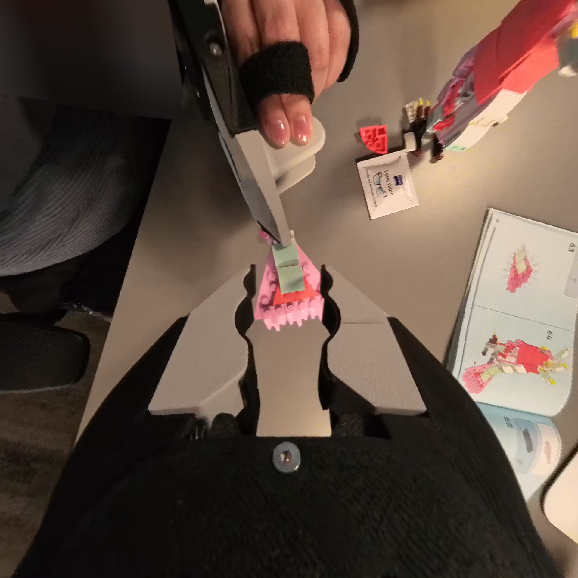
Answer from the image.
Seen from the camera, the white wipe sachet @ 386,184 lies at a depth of 23 cm.
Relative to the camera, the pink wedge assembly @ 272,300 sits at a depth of 17 cm.
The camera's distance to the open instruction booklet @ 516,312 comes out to 25 cm.
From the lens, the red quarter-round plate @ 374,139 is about 23 cm away.
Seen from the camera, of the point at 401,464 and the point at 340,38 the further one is the point at 340,38.
